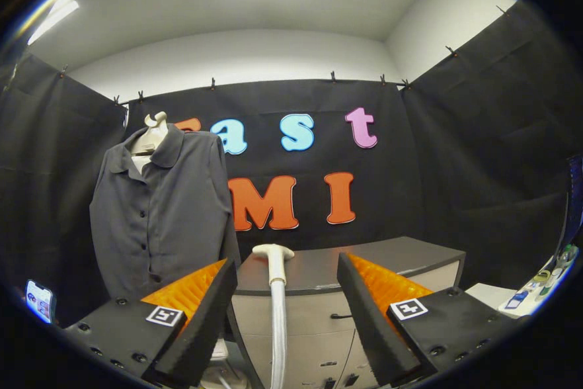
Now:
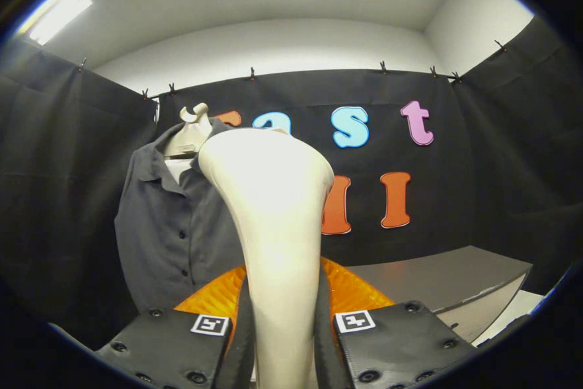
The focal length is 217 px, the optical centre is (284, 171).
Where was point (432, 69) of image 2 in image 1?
[382, 77]
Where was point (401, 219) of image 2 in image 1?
[346, 216]
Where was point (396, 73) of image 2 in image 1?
[345, 82]
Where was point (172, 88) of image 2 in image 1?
[141, 95]
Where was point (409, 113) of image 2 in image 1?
[353, 119]
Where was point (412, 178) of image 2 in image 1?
[355, 178]
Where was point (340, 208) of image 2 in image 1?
[287, 205]
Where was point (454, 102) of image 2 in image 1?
[400, 108]
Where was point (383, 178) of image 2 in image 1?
[327, 178]
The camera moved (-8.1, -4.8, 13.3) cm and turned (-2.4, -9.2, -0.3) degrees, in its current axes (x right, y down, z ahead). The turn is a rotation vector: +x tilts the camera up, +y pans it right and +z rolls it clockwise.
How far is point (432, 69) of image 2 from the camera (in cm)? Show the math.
Same point in image 1: (382, 77)
Lens distortion: too large to triangulate
Estimated depth: about 118.0 cm
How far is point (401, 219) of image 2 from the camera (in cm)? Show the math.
Same point in image 1: (346, 216)
Lens distortion: too large to triangulate
Estimated depth: about 104.5 cm
